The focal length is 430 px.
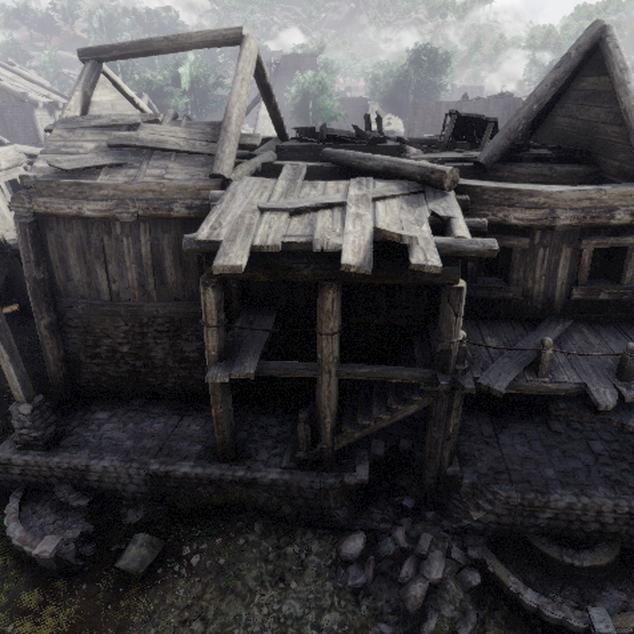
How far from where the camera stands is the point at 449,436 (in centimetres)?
877

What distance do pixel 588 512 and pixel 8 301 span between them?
70.6ft

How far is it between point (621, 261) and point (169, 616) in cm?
1193

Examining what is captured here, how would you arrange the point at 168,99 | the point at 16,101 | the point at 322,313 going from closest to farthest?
the point at 322,313, the point at 16,101, the point at 168,99

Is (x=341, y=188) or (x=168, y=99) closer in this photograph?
(x=341, y=188)

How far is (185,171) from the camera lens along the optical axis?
9690 mm

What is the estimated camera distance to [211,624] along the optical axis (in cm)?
829

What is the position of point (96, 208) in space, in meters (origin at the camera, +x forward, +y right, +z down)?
(9.78, -4.96, -2.45)

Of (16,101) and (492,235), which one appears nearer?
(492,235)

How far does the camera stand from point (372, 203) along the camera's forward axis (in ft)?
26.8

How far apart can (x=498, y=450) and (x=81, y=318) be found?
35.5 feet

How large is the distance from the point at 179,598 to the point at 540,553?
7503 millimetres

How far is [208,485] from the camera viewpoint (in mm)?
9560

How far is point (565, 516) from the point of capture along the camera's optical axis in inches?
330

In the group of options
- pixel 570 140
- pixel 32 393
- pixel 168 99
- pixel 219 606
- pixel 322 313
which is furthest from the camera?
pixel 168 99

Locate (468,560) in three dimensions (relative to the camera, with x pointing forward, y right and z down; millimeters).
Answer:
(8608, 3106, 4976)

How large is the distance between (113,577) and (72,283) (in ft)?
22.3

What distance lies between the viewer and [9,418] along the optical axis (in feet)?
41.4

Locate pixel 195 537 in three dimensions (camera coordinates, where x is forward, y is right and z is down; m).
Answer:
(9.65, -2.73, 4.96)

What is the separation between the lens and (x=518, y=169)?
10.8m

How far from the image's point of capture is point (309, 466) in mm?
9574

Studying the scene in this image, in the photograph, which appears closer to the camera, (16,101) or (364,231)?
(364,231)

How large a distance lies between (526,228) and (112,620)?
11620mm
